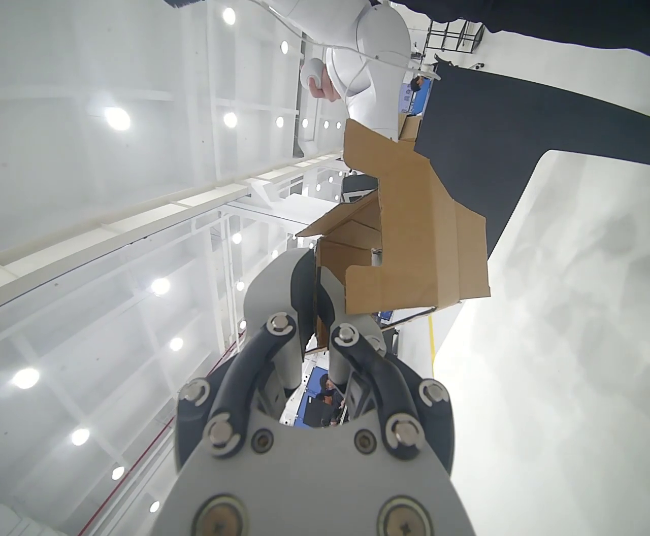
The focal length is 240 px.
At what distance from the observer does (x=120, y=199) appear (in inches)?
244.08

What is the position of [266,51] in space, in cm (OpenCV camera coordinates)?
(-188.3, -811.1, 851.8)

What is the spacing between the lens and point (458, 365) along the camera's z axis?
1.806 feet

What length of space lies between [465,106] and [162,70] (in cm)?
865.5

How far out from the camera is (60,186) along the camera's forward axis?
16.492 ft

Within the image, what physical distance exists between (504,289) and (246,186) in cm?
880.7

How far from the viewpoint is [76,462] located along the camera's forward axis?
243.65 inches

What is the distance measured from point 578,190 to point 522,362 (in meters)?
0.261

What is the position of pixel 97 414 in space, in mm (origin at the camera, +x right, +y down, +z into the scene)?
(-6442, 4188, 6613)

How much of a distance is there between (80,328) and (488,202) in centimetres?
870.5

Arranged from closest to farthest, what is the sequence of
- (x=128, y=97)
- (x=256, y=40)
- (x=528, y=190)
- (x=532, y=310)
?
(x=532, y=310) < (x=528, y=190) < (x=128, y=97) < (x=256, y=40)

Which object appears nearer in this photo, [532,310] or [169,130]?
[532,310]

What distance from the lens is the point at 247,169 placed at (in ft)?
30.392

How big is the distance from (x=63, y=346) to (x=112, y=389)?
206.5 centimetres

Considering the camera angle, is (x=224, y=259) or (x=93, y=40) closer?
(x=93, y=40)

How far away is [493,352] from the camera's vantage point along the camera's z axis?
428 mm

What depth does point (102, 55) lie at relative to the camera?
4.922 metres

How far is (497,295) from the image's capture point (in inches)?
18.37

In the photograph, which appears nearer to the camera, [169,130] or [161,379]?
[169,130]

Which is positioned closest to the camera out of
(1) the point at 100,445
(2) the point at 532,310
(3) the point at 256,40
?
(2) the point at 532,310

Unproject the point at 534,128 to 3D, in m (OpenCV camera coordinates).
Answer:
(0.736, -0.487, 0.765)

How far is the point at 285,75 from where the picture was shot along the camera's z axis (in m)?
9.505

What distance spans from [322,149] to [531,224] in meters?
13.917
